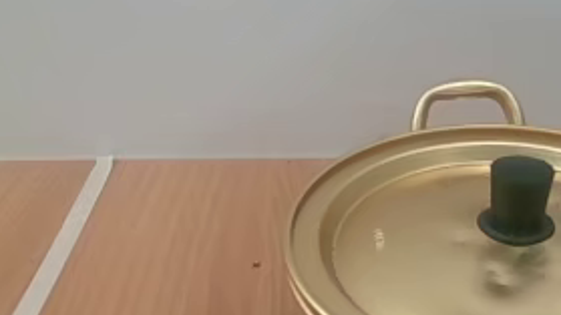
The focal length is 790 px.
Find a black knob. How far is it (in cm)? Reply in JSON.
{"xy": [515, 217], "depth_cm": 27.8}
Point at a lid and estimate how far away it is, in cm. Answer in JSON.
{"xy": [483, 257], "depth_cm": 27.3}
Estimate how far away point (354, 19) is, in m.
0.45
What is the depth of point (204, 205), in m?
0.45
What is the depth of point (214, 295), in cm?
37.7
